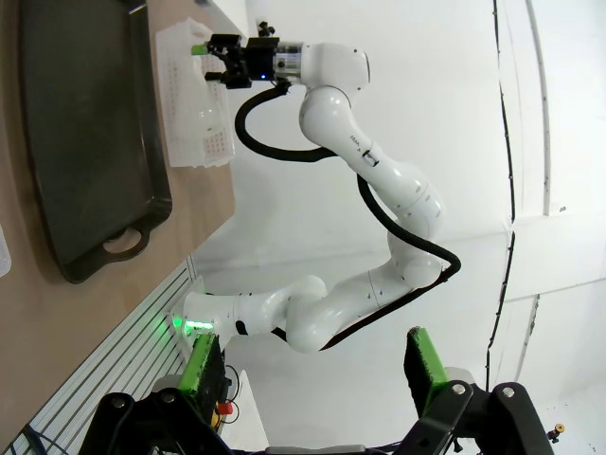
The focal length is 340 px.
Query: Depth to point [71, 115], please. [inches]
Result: ~13.0 inches
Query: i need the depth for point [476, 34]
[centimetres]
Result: ~143.2 centimetres
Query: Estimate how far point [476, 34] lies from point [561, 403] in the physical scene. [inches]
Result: ~121.6 inches
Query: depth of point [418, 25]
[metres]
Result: ~1.446 metres
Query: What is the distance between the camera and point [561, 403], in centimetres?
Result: ~220.2 centimetres
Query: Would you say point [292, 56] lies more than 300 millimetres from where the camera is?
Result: yep
